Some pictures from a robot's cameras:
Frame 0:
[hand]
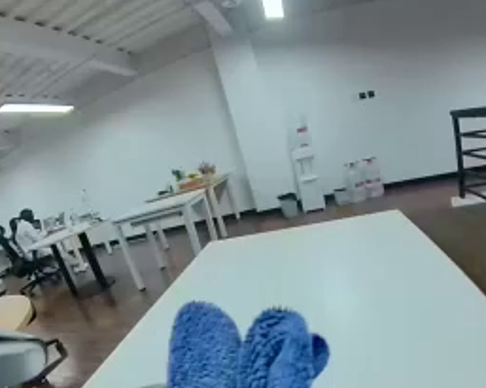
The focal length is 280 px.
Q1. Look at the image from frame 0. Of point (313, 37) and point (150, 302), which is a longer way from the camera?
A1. point (313, 37)

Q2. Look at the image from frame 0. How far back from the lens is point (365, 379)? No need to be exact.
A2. 0.3 m

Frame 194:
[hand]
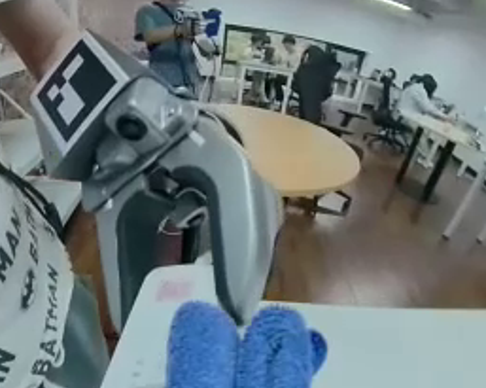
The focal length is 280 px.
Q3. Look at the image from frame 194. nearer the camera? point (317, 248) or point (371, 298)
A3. point (371, 298)

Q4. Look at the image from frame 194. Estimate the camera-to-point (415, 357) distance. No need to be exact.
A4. 0.4 m

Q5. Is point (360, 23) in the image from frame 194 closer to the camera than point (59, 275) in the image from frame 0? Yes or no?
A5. no

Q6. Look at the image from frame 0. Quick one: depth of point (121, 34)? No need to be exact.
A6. 3.6 m

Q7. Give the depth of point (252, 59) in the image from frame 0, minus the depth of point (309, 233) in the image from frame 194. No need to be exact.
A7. 1.8 m

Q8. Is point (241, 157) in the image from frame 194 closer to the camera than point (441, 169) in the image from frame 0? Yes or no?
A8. yes

